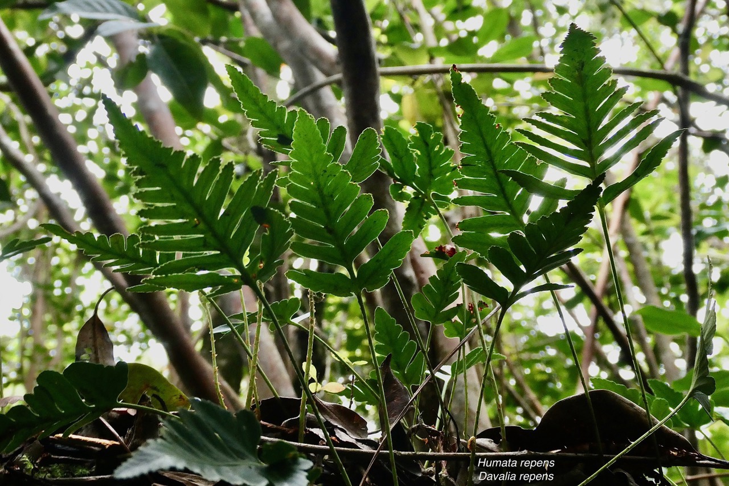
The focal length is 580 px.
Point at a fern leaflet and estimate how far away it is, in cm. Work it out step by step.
Position in the image: (336, 220)
Edge pixels: (297, 119), (368, 290)
Span in the image = √((368 - 297)² + (290 - 119)²) = 185 px
True span ≈ 7.2 cm
Distance = focal length · true span / span in the image = 580 · 7.2 / 185 = 22.6 cm
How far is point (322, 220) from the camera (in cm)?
22.3
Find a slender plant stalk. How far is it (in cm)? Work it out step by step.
Position in the image: (625, 318)
Edge pixels: (599, 200), (660, 473)
Span in the image = √((660 - 599)² + (473 - 200)²) = 280 px
True span ≈ 12.1 cm
Distance = focal length · true span / span in the image = 580 · 12.1 / 280 = 25.1 cm
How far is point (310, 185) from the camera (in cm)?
21.6
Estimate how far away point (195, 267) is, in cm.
22.3
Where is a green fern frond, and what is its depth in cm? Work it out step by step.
Position in the image: (200, 215)
Edge pixels: (104, 103), (269, 277)
Span in the image = √((269 - 104)² + (277 - 103)²) = 240 px
True span ≈ 8.9 cm
Distance = focal length · true span / span in the image = 580 · 8.9 / 240 = 21.5 cm
